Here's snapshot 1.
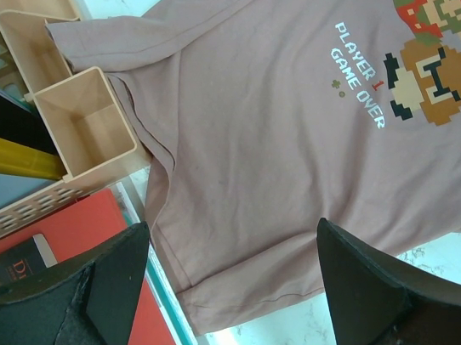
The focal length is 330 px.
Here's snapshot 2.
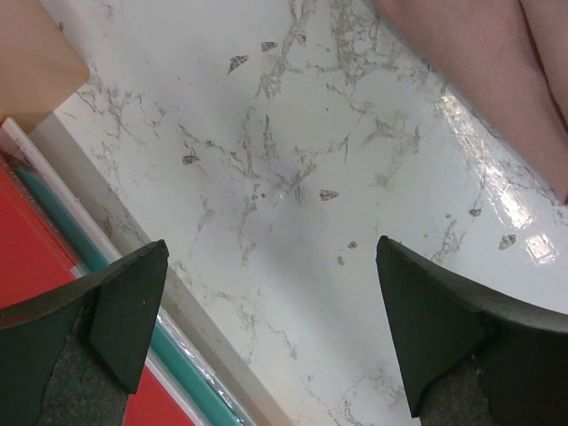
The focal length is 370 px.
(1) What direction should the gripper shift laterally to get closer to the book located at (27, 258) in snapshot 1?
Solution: Left.
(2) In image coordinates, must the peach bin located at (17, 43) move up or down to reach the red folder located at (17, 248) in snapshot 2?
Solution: Down.
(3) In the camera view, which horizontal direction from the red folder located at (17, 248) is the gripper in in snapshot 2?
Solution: Right.
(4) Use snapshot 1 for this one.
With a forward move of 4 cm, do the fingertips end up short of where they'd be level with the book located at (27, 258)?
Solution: Yes.
